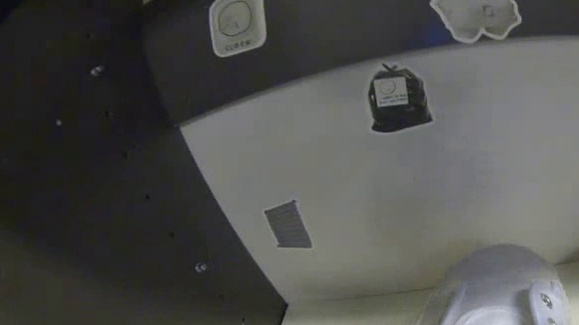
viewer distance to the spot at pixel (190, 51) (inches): 8.2
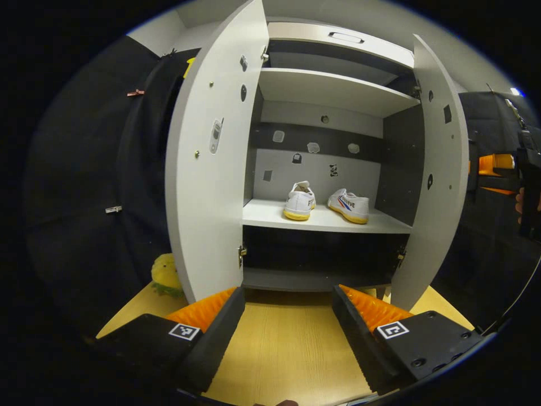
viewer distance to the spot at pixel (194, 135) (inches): 6.3
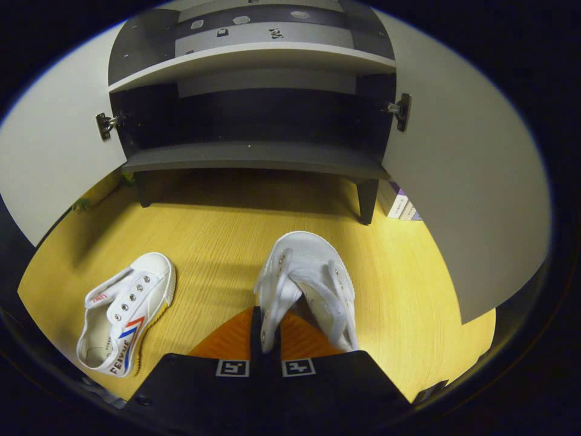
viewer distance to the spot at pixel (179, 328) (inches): 6.8
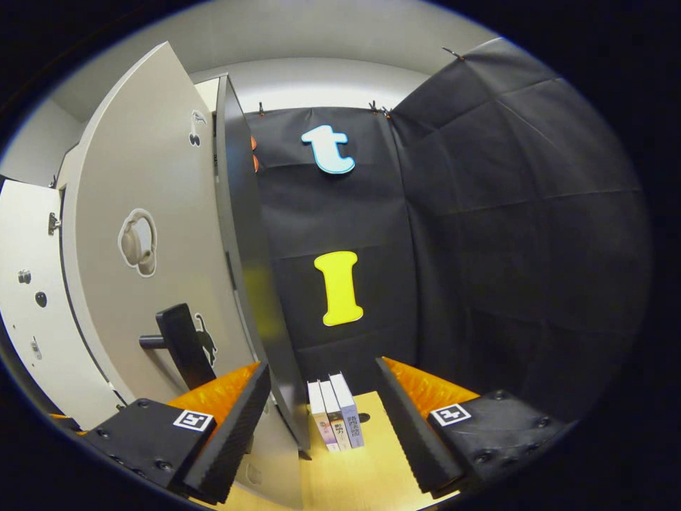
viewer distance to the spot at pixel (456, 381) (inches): 28.6
